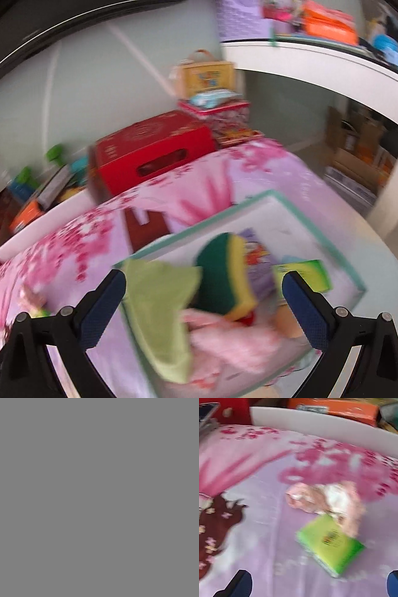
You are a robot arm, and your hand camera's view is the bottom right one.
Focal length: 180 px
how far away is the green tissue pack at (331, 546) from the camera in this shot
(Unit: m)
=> 0.185 m
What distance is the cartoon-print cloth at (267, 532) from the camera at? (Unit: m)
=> 0.216 m
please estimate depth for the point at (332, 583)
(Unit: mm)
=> 178 mm
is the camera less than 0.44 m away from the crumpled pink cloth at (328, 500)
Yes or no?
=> yes
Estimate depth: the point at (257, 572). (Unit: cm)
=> 18.4 cm
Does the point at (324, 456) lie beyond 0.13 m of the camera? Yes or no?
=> yes
